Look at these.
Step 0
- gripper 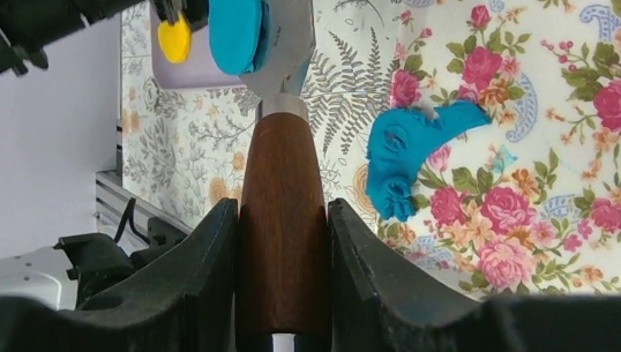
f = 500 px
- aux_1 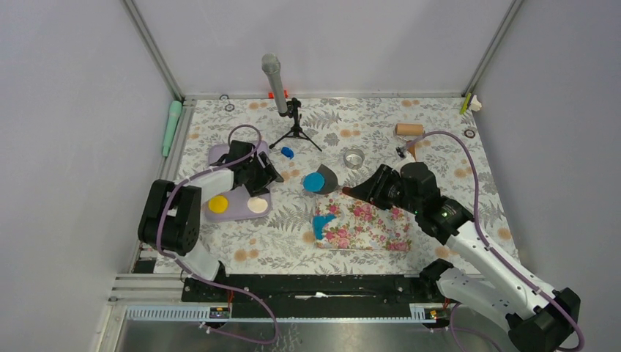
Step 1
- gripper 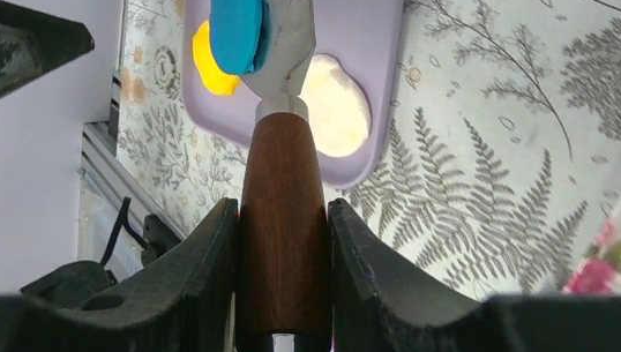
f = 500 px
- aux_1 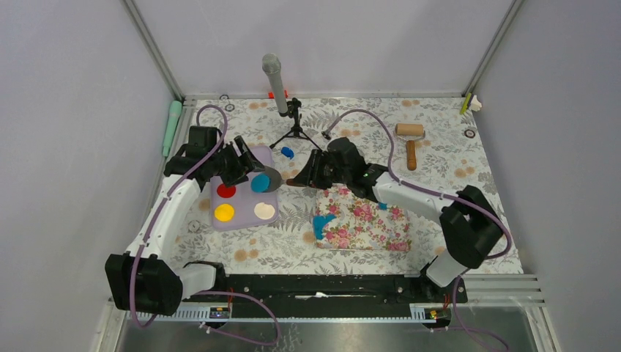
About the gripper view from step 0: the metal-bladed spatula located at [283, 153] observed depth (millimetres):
149
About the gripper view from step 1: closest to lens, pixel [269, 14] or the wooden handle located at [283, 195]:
wooden handle located at [283, 195]
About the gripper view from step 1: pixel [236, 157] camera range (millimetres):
419
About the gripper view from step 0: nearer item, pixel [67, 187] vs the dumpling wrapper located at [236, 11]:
dumpling wrapper located at [236, 11]
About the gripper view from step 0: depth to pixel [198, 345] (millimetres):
72
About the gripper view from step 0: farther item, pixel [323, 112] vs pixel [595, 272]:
pixel [323, 112]
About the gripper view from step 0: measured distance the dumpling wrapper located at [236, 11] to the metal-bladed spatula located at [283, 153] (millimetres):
108
